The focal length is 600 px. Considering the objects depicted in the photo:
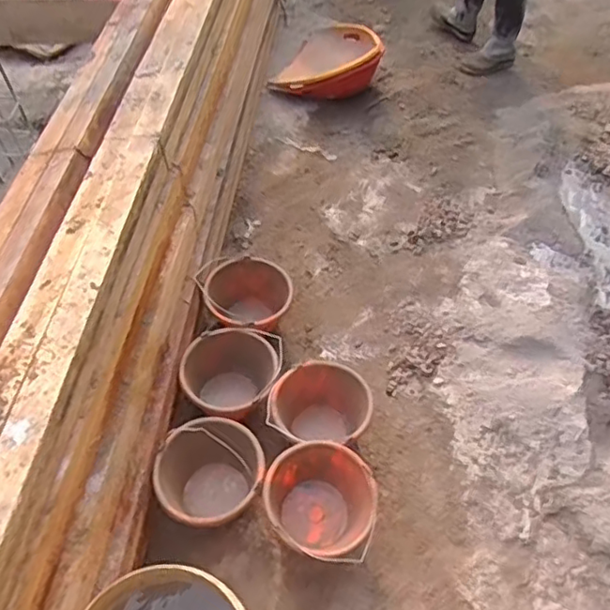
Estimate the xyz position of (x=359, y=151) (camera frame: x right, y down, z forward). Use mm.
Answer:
(226, -632, 2467)

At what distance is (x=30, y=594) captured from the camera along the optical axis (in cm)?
101.3

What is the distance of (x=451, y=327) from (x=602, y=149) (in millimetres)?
1073

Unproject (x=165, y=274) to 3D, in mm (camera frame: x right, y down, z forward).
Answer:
(-365, -80, 1569)

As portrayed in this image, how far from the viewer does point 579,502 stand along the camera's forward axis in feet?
4.669

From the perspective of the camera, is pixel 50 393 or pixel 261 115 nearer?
pixel 50 393

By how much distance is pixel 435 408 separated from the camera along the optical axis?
5.418ft

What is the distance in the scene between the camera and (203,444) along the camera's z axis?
4.945ft

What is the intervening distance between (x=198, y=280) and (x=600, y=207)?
139.9 centimetres

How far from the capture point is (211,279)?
1799mm

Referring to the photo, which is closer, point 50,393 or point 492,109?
point 50,393

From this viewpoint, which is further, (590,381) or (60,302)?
(590,381)

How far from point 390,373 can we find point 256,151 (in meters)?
1.123

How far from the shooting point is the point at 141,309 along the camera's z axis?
1436 millimetres

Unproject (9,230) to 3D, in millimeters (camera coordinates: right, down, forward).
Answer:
(-670, -169, 1361)

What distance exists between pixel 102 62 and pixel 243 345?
3.165 ft

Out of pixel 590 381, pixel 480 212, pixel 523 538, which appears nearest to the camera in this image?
pixel 523 538

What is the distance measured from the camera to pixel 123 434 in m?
1.301

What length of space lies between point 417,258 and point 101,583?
4.484ft

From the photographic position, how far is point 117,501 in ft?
4.097

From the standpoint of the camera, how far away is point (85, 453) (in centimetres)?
117.5

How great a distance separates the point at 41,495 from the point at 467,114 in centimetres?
222.0

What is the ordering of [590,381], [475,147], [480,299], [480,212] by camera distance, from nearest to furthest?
[590,381] < [480,299] < [480,212] < [475,147]
